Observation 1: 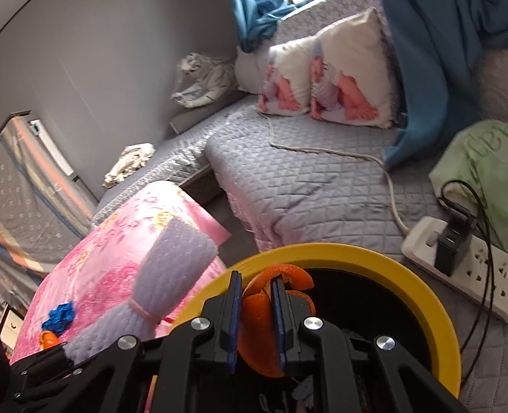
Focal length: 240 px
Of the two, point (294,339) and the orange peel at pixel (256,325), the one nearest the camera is point (294,339).
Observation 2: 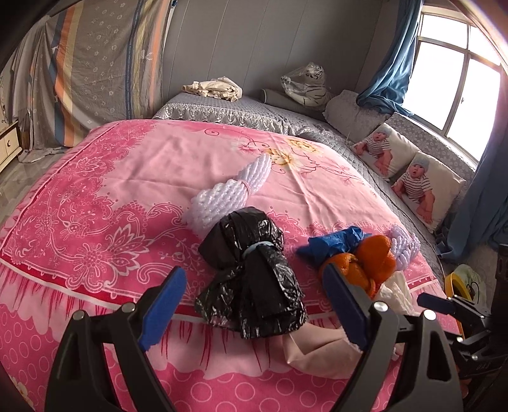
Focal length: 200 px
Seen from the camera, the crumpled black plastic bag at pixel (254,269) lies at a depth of fourteen centimetres.
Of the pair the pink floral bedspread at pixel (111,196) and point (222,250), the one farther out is the pink floral bedspread at pixel (111,196).
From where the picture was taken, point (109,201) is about nineteen centimetres away.
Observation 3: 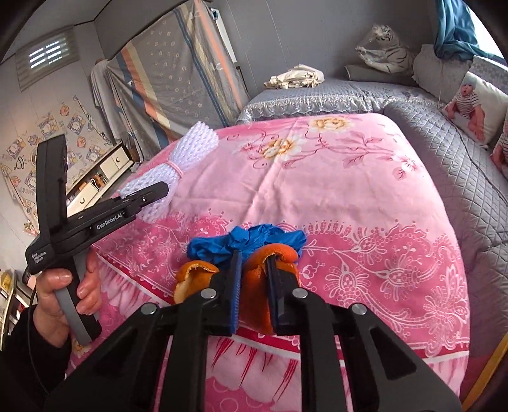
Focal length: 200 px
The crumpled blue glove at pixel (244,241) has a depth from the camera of eighteen centimetres.
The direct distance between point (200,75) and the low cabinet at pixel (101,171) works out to one hundred ninety-two centimetres.
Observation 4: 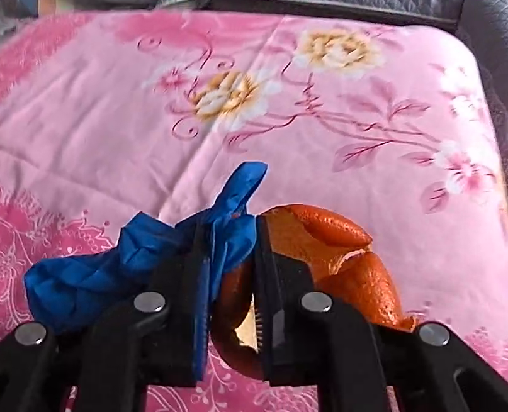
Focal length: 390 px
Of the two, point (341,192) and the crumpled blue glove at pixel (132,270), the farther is point (341,192).
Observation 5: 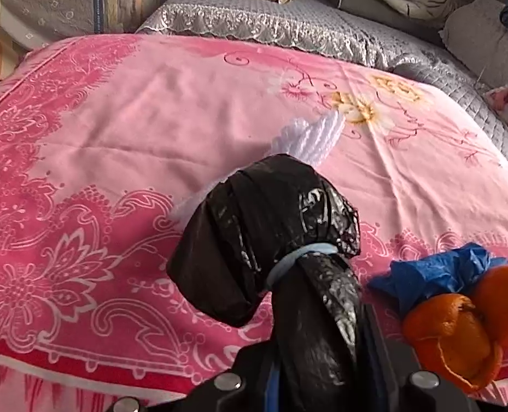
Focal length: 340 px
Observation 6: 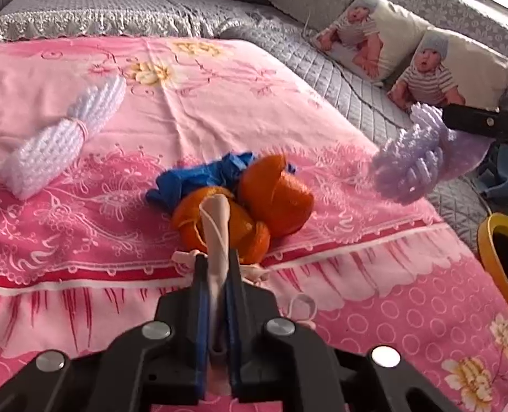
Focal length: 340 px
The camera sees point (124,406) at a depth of five centimetres.
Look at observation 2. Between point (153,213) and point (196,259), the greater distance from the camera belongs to point (153,213).
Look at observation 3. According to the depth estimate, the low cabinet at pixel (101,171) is two hundred eleven centimetres from the camera.
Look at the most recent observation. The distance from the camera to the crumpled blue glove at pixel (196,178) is twenty-three centimetres.
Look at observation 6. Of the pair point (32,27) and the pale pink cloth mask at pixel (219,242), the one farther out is point (32,27).
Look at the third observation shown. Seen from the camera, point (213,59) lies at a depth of one hundred thirty-five centimetres.
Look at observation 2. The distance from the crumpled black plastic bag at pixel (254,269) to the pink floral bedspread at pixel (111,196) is twenty centimetres.
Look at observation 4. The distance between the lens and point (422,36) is forty-three centimetres.
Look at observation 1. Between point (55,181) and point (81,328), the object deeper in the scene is point (55,181).
